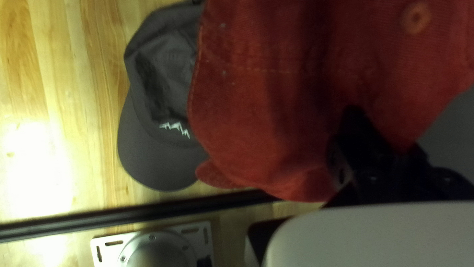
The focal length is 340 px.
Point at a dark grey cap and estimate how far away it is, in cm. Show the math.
Position in the image: (162, 153)
Edges: (159, 9), (163, 190)
Apparent span = √((163 − 159)² + (190 − 9)²) = 181 px
True span ≈ 25.8 cm
Distance = focal length × true span ÷ apparent span = 340 × 25.8 ÷ 181 = 48.5 cm
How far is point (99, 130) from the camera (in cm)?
50.2
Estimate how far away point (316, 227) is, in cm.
7.3
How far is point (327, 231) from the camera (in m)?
0.07
